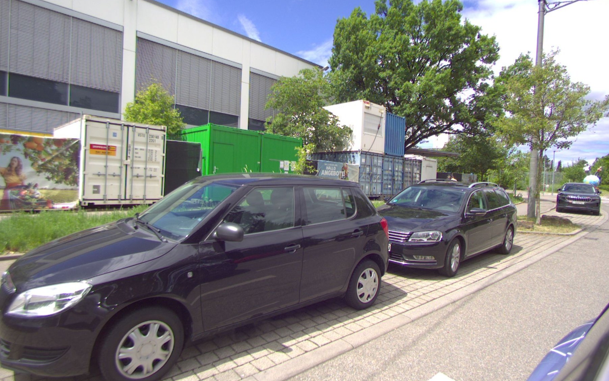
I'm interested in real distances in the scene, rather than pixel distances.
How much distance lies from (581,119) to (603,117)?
641 millimetres

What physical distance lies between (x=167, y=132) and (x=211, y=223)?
1056 cm

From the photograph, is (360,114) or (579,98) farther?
(360,114)

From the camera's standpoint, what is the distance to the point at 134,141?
420 inches

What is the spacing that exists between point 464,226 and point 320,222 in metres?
2.81

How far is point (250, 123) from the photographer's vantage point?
24915mm

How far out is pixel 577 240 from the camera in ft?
31.0

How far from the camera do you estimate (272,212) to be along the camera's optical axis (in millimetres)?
3688

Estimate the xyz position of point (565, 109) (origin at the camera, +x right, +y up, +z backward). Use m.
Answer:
(8.82, 2.65, -11.60)

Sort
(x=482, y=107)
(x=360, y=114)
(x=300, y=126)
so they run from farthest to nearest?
1. (x=482, y=107)
2. (x=360, y=114)
3. (x=300, y=126)

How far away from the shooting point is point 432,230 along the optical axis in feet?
17.2

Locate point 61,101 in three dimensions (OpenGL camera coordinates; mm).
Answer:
(-12442, 4368, -16628)

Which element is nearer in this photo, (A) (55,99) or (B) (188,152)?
(B) (188,152)

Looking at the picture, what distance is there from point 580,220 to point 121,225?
17261 mm

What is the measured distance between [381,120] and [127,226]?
62.8 feet

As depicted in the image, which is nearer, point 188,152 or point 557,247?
point 557,247

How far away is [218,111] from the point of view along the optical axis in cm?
2300

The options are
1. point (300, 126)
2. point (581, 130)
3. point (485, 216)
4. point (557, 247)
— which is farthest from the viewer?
point (300, 126)

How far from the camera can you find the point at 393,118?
840 inches

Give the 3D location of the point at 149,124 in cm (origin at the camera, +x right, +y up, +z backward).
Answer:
(-517, 211, -1091)

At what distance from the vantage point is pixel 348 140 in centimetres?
1984

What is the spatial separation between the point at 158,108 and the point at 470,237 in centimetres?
1206

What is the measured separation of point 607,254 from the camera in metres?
7.54
